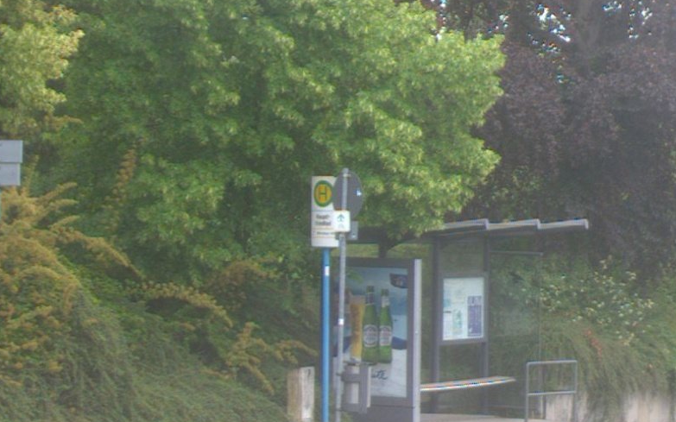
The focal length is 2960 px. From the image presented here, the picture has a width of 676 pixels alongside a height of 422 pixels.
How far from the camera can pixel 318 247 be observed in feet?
125

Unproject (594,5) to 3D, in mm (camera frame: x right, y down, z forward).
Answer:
(4133, -3280, 47648)

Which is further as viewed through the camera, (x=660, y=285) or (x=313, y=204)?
(x=660, y=285)

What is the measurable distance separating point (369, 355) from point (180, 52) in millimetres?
5146

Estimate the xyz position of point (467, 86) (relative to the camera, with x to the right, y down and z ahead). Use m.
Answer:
(1.67, -1.59, 38.04)

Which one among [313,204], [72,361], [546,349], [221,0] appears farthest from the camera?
[546,349]

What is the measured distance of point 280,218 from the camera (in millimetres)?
39044

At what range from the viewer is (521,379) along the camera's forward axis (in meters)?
43.2

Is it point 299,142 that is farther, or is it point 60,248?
point 299,142

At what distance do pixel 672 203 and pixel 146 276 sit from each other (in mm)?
11108

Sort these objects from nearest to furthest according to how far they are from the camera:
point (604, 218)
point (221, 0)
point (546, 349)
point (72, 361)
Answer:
1. point (72, 361)
2. point (221, 0)
3. point (546, 349)
4. point (604, 218)

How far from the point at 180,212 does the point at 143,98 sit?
5.07 feet

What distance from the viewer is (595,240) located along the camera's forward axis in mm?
47460

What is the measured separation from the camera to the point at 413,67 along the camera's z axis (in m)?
37.8

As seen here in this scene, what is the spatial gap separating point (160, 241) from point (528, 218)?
1011cm

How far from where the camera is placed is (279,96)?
127 feet

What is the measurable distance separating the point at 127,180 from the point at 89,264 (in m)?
5.19

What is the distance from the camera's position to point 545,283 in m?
45.9

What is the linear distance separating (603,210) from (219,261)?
33.4 ft

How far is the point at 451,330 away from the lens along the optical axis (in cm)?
4475

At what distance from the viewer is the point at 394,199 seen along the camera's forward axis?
123 feet

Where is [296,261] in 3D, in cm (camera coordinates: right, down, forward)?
(-54, 65, 3837)
